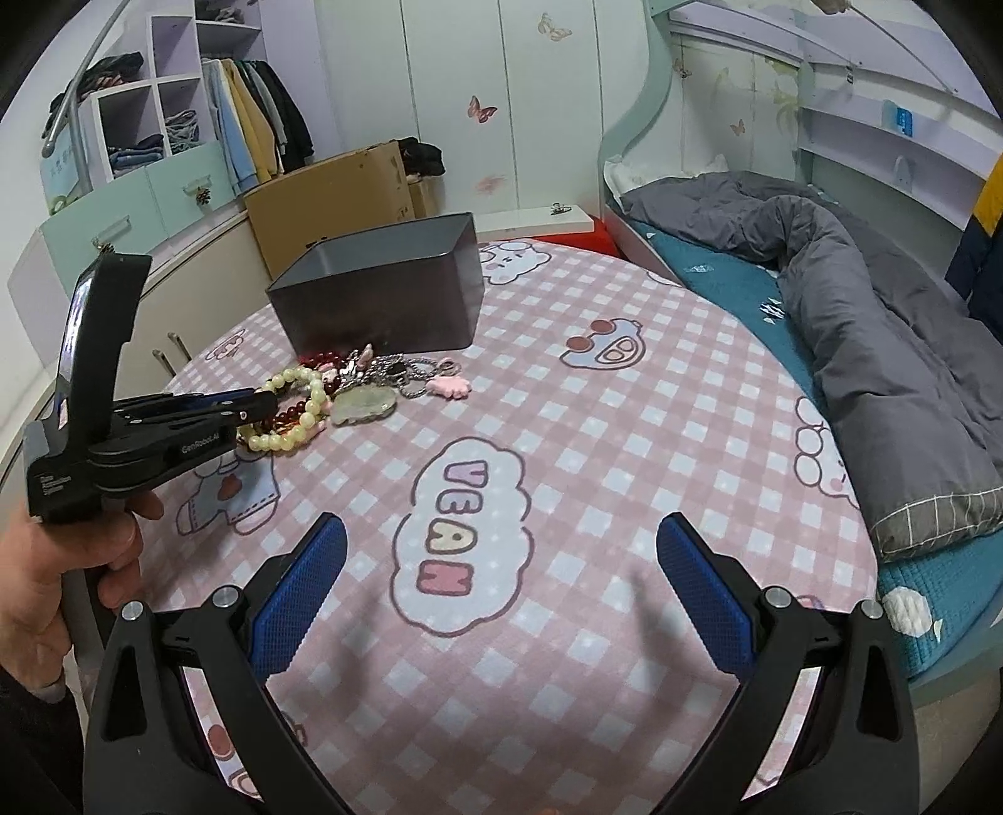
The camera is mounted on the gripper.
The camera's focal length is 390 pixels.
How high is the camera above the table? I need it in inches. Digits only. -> 5.7
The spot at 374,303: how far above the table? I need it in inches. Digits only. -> 1.6
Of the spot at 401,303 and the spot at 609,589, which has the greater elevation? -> spot at 401,303
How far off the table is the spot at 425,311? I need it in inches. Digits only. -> 1.2
